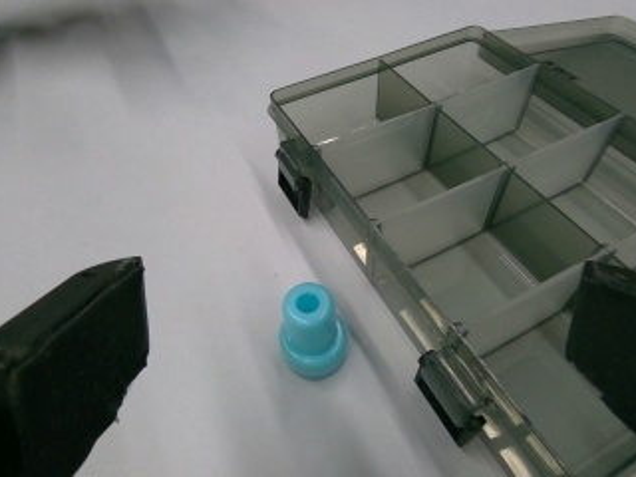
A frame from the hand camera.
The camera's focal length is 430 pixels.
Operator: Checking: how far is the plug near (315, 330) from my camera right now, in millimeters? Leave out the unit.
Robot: 144
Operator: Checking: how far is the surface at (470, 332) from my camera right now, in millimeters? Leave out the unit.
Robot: 136
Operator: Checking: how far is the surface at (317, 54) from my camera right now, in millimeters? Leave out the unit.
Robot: 315
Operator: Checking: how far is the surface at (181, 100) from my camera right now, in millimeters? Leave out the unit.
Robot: 289
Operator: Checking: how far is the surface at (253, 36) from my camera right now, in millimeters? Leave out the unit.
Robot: 337
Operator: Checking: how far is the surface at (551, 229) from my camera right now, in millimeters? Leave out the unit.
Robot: 166
